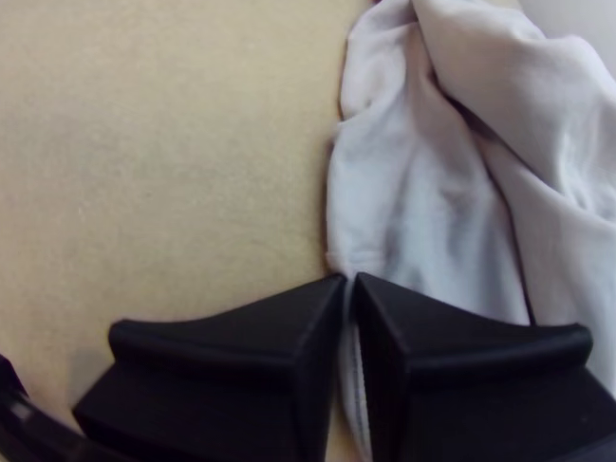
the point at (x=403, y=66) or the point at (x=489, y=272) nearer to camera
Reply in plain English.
Should be the point at (x=489, y=272).
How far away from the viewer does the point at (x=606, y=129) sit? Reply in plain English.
The camera is 8.9 centimetres from the point at (x=606, y=129).
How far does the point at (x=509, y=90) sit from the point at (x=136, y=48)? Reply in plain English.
They're about 13.5 centimetres apart.
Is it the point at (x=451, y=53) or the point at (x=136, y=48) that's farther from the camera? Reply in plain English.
I think the point at (x=451, y=53).
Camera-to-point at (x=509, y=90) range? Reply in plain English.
Roughly 9.5 centimetres.
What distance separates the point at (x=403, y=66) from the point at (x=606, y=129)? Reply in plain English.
Around 10.1 centimetres, point to point.
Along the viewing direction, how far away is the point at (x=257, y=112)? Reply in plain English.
I'd say 10.9 centimetres.
